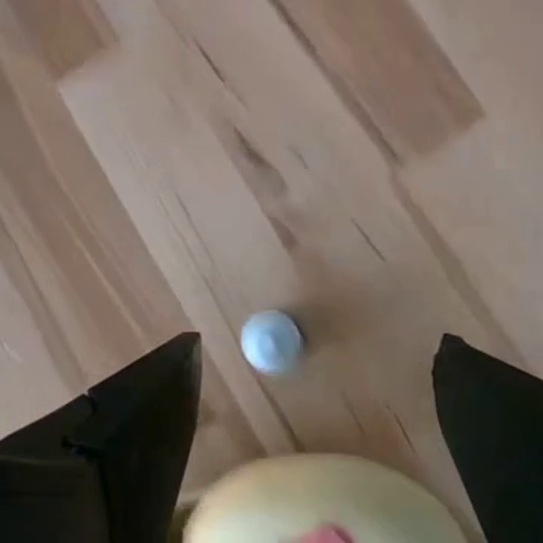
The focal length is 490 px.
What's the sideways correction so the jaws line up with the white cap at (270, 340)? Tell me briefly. Something like 0.013 meters left.
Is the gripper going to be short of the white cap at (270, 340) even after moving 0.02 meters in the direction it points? Yes.
